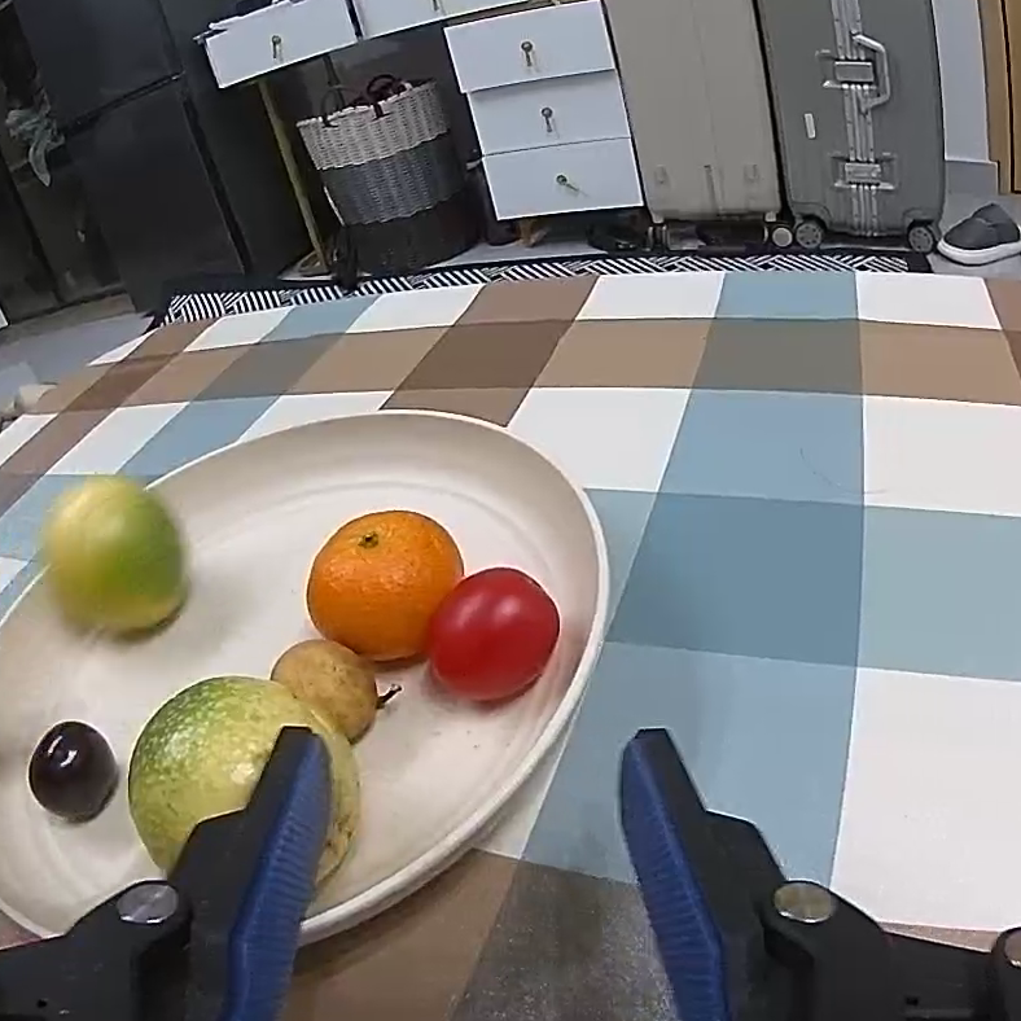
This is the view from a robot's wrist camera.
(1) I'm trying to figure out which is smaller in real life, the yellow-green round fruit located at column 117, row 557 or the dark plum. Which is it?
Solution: dark plum
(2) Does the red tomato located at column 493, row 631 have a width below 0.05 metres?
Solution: Yes.
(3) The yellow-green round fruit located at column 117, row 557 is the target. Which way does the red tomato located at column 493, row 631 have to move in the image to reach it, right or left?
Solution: left
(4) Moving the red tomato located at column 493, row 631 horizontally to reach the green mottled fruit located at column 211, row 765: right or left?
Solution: left
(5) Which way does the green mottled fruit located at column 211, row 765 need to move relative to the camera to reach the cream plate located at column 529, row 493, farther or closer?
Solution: farther
